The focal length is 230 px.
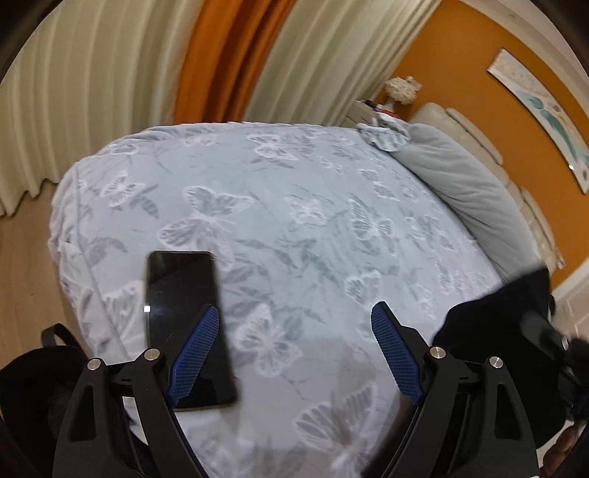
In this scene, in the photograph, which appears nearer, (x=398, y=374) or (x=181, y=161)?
(x=398, y=374)

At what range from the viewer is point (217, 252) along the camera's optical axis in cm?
26.8

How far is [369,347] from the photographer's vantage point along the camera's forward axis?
27.2cm

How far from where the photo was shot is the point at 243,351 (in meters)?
0.211

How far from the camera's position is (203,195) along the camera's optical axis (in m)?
0.311

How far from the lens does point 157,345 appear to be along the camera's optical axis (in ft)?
0.564

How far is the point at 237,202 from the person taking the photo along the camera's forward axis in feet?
1.081

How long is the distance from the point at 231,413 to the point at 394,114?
2.370 m

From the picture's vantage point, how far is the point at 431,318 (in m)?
0.359

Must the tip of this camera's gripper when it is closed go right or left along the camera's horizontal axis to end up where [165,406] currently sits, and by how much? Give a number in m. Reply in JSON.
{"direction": "left", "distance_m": 0.038}

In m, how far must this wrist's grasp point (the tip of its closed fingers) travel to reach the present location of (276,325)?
0.126

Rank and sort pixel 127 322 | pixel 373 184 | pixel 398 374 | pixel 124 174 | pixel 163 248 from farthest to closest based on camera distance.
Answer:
pixel 373 184, pixel 124 174, pixel 163 248, pixel 127 322, pixel 398 374

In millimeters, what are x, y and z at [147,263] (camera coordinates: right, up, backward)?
(-163, -18, -213)

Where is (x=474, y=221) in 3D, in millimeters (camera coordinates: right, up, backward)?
(778, 114, -768)

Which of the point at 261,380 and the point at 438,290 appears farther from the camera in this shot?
the point at 438,290

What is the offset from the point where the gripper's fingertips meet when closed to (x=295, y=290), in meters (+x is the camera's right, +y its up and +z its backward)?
(0.000, -0.019, -0.151)

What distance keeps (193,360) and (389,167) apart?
2.744 feet

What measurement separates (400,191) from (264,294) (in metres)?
0.576

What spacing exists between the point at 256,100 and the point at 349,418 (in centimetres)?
147.2

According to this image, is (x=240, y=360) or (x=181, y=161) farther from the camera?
(x=181, y=161)

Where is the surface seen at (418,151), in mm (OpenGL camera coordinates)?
(507, 397, -791)

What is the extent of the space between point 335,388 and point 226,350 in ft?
0.423

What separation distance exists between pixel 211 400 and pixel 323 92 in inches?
70.41

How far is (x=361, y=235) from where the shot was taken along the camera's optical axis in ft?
1.338

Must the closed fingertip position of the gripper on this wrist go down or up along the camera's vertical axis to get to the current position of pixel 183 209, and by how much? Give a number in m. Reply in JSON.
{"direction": "up", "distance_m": 0.086}

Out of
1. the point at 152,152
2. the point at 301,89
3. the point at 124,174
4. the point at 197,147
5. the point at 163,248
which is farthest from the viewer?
the point at 301,89

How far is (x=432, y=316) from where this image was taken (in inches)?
14.31
